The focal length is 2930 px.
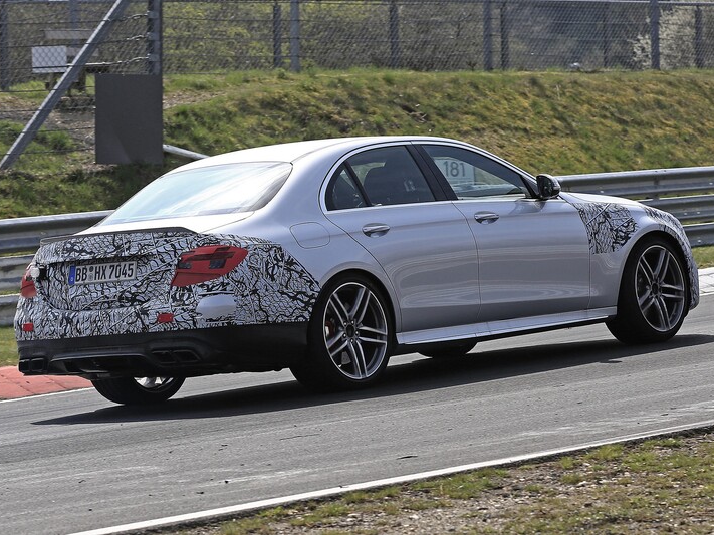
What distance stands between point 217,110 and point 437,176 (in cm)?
2108

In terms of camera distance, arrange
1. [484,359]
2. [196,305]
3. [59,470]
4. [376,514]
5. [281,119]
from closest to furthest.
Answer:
[376,514] → [59,470] → [196,305] → [484,359] → [281,119]

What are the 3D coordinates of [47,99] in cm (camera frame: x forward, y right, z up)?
(3455, -365, 198)

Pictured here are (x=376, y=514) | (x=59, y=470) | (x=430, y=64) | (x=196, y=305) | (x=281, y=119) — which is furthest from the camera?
(x=430, y=64)

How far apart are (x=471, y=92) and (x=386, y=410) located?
1196 inches

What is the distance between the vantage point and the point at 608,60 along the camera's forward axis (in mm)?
51636

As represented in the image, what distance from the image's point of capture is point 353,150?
18.2m

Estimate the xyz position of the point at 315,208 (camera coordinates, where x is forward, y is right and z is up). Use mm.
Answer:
(17126, -241, 347)

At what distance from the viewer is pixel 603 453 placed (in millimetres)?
12487

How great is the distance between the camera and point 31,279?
17322mm

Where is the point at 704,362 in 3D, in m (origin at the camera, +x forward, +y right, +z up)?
(18.33, 2.18, -0.60)

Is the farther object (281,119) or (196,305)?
(281,119)

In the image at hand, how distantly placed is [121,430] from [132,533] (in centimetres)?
544

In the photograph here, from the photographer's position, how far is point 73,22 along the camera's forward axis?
37.9 m

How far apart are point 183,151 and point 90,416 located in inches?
740

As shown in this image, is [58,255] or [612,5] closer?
[58,255]

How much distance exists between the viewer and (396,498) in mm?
11203

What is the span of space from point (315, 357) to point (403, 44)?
97.5 feet

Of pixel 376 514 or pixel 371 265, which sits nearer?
pixel 376 514

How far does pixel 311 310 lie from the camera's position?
16.5 m

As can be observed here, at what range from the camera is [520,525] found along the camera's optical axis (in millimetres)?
10169

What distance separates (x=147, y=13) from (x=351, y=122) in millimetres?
6826

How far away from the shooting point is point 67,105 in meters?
36.3
